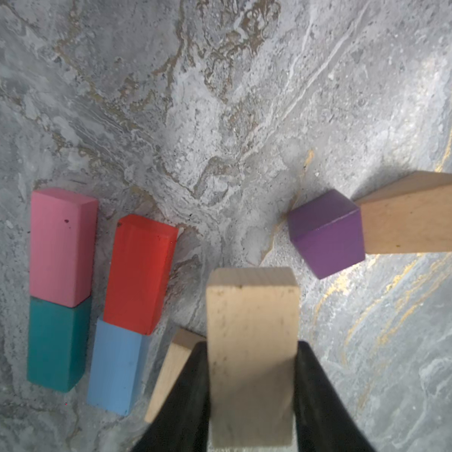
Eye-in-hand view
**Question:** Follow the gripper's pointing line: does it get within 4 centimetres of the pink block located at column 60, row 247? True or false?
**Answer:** false

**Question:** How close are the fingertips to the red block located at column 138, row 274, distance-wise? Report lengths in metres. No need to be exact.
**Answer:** 0.08 metres

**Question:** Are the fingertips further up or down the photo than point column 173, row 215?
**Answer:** down

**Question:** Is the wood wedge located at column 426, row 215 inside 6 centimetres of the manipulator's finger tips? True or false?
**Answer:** false

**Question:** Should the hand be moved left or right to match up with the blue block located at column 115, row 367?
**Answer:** left

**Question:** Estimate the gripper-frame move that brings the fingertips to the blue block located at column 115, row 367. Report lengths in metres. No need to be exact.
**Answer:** left by 0.08 metres, down by 0.06 metres, forward by 0.04 metres

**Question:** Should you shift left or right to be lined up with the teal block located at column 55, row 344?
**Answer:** left

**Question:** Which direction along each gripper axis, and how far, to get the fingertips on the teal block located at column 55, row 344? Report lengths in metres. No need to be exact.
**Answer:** left by 0.12 metres, down by 0.05 metres, forward by 0.04 metres

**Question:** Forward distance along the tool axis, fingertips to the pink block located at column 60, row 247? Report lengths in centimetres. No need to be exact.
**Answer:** 5 centimetres

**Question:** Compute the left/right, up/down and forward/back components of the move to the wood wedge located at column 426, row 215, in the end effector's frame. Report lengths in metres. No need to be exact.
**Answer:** right by 0.07 metres, up by 0.04 metres, forward by 0.03 metres

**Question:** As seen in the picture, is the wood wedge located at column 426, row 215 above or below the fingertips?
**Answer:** above

